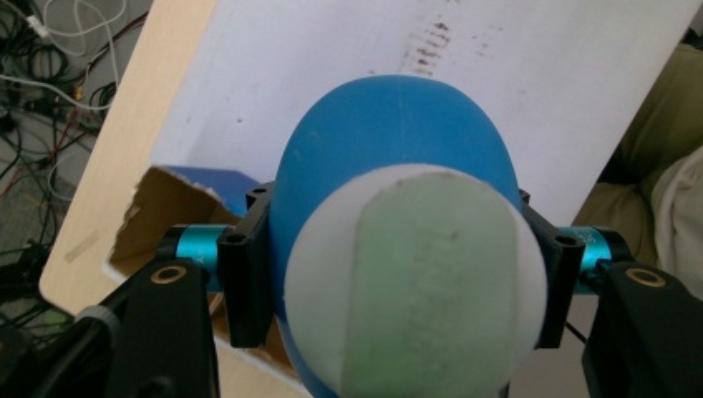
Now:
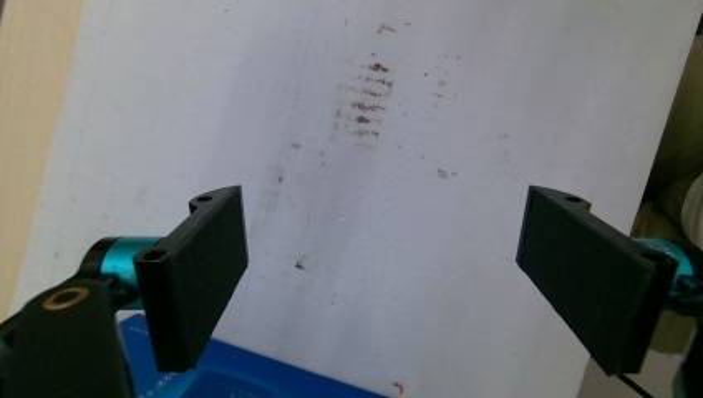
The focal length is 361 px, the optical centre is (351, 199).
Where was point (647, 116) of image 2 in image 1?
[628, 96]
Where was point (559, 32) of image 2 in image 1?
[578, 23]
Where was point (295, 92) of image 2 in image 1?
[379, 33]
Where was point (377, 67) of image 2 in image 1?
[440, 25]
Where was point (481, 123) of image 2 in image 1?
[507, 79]
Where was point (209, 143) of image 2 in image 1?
[311, 59]
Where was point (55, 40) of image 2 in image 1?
out of view
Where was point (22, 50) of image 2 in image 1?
out of view
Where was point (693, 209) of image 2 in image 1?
[661, 188]
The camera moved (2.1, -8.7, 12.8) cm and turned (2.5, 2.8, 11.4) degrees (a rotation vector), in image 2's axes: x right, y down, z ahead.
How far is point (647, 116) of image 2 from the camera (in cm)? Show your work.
In image 1: (628, 96)
Lens distortion: small
Without the rotation = (628, 96) rotated by (-2.5, -2.8, -11.4) degrees = (575, 68)
Shift in x = 575 − 647 = -72 px
Pixels from centre = 575 − 351 = 224 px
Depth = (focal length × move right − pixels from centre × move ahead) / shift = (361 × 2.1 − 224 × 12.8) / (-72) = (758.1 − 2867.2) / (-72) = -2109.1 / (-72) = 29.3 cm
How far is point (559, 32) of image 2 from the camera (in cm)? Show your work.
In image 1: (578, 23)
Lens distortion: small
Without the rotation = (578, 23) rotated by (-2.5, -2.8, -11.4) degrees = (514, 9)
Shift in x = 514 − 559 = -45 px
Pixels from centre = 514 − 351 = 163 px
Depth = (focal length × move right − pixels from centre × move ahead) / shift = (361 × 2.1 − 163 × 12.8) / (-45) = (758.1 − 2086.4) / (-45) = -1328.3 / (-45) = 29.5 cm
